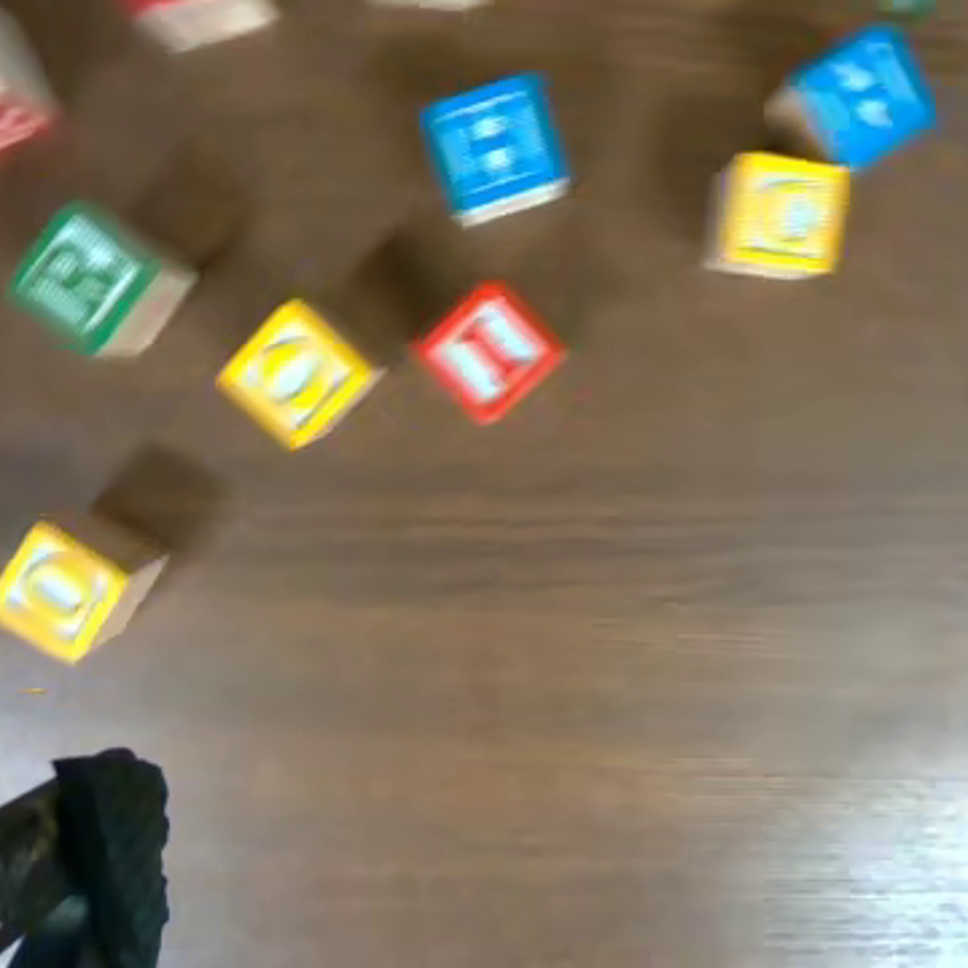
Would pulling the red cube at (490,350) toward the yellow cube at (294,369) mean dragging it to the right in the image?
No.

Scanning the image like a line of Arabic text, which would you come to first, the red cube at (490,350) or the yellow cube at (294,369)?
The red cube.

